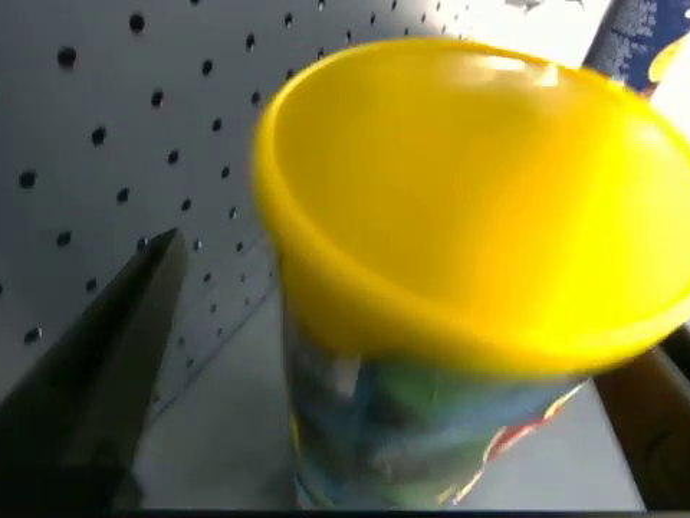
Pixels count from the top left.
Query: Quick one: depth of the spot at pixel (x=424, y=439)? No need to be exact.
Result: 3 in.
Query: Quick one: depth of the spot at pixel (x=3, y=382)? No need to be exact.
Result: 7 in.
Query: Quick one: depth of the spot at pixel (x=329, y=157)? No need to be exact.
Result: 3 in.
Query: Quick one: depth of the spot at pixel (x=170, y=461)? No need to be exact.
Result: 10 in.
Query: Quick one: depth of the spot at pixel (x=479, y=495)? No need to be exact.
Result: 10 in.
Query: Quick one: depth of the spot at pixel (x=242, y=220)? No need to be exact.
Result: 11 in.
